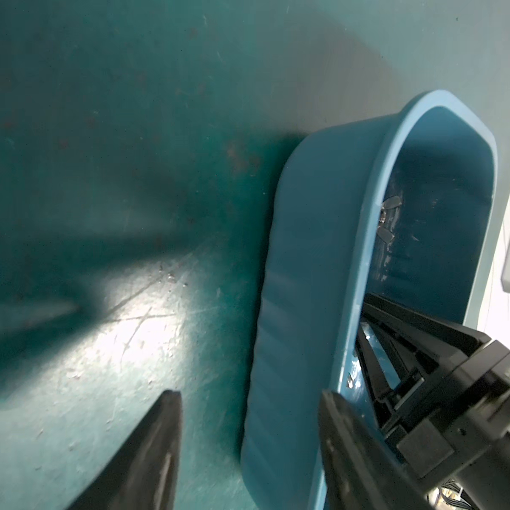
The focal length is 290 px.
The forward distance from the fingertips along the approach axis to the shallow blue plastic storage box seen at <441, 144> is 11.2cm.
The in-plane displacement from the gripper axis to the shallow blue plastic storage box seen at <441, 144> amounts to 11.0cm to the right and 6.4cm up.
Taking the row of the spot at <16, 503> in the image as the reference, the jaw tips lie above it.
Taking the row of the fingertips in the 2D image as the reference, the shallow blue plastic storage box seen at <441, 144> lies above it.
